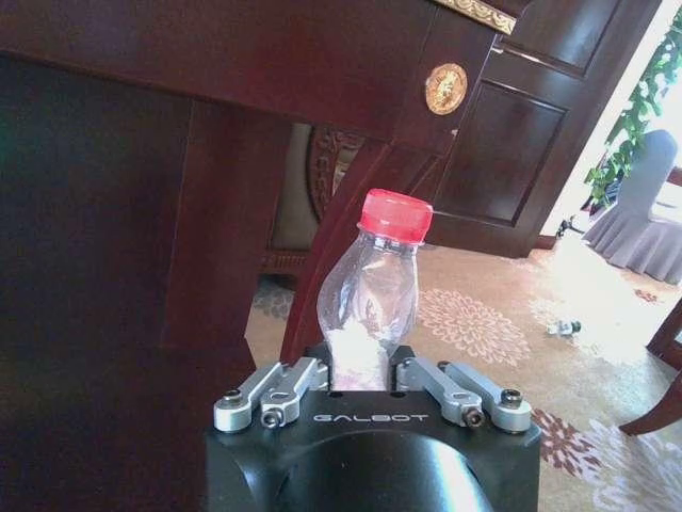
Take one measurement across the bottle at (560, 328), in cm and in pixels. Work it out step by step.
Real size ≈ 13.3 cm
Edge pixels: (547, 328), (581, 328)
Size in the image = 581 - 547 = 34 px
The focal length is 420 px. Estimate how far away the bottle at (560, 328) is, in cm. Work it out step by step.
Distance = focal length × real size / size in the image = 420 × 13.3 / 34 = 164.3 cm
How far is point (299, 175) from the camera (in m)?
1.15
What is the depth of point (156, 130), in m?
0.67
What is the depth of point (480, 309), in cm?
165.8
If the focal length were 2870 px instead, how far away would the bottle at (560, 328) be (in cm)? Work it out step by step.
Distance = focal length × real size / size in the image = 2870 × 13.3 / 34 = 1122.7 cm
